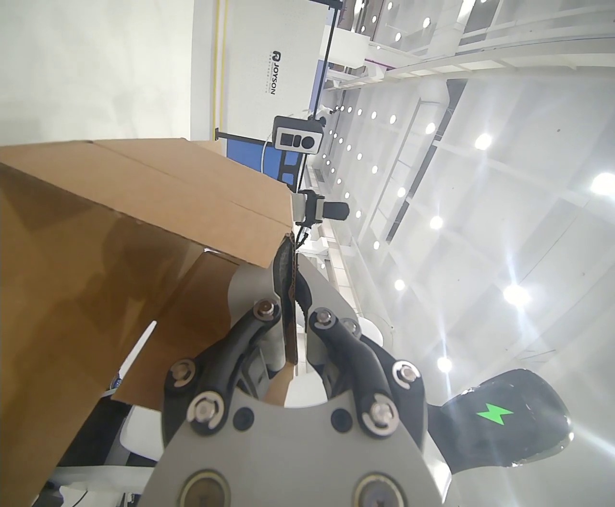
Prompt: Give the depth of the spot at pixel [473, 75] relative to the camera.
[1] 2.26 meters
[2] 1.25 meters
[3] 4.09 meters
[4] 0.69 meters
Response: [3] 4.09 meters

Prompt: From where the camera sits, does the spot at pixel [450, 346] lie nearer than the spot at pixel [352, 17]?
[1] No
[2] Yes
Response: [2] Yes

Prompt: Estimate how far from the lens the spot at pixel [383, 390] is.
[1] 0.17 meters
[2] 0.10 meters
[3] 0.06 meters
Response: [3] 0.06 meters

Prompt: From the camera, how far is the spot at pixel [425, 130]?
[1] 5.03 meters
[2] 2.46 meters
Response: [1] 5.03 meters

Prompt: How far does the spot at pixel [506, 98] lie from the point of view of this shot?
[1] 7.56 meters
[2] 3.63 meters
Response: [2] 3.63 meters

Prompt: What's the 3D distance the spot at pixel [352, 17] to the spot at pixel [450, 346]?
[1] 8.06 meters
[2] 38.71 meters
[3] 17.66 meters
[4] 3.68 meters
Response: [1] 8.06 meters

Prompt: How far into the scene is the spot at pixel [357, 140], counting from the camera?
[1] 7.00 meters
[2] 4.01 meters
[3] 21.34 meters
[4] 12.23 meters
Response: [1] 7.00 meters

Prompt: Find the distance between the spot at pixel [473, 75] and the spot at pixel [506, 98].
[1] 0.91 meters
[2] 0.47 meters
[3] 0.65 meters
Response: [1] 0.91 meters

